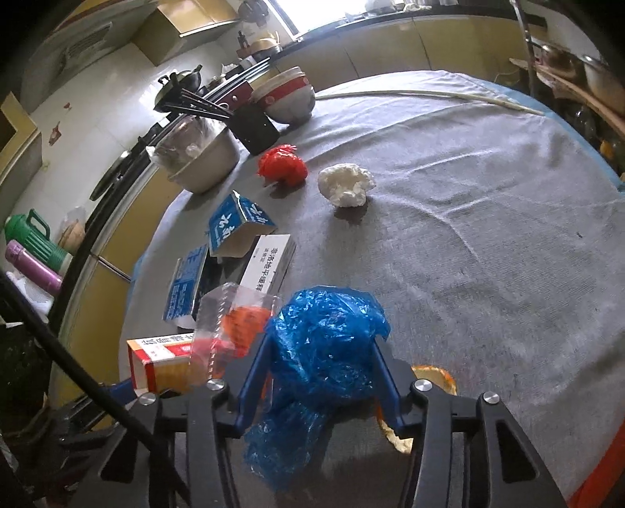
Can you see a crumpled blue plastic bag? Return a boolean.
True
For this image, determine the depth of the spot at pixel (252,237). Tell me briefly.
Around 25.8 centimetres.
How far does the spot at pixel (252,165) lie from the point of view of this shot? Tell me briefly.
40.7 centimetres, roughly.
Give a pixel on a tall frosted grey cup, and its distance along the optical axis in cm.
This image doesn't seem to have a tall frosted grey cup in it.
